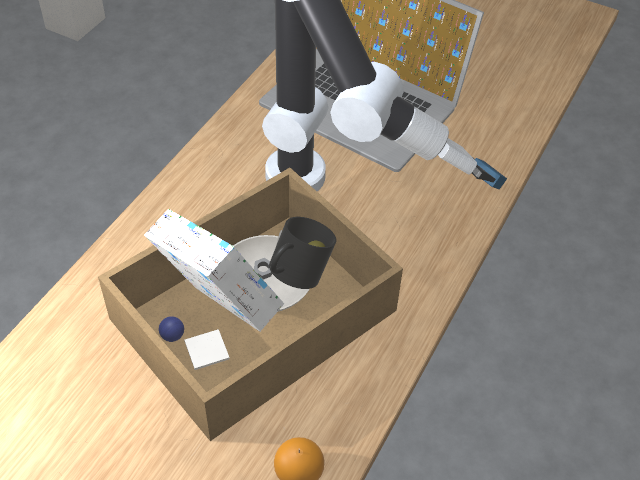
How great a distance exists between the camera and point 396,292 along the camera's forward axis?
4.974 ft

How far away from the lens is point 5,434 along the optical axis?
1.394 meters

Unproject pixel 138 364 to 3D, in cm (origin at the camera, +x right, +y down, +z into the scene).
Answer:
(-30.2, 20.7, 148.2)

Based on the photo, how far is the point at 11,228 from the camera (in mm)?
2600

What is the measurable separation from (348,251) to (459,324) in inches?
36.73

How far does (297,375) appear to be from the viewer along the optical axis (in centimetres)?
145.8

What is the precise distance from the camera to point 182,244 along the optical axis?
4.555 ft

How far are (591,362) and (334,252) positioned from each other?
1.051 meters

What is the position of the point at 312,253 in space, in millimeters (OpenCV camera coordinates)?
(-12, 22, 1459)

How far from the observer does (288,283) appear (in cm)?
148.9

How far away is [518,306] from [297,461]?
4.283 ft

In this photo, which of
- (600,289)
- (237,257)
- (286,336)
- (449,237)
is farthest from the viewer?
(600,289)

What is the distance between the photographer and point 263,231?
1.667 meters

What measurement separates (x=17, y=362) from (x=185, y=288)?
307mm

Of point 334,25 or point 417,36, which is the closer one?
point 334,25

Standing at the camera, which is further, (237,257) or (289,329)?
(289,329)

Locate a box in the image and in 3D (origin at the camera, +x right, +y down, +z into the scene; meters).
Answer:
[215, 269], at (-0.154, 0.044, 1.314)

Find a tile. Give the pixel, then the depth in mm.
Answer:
(206,349), 1493 mm

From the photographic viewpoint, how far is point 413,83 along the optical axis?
192.8 cm
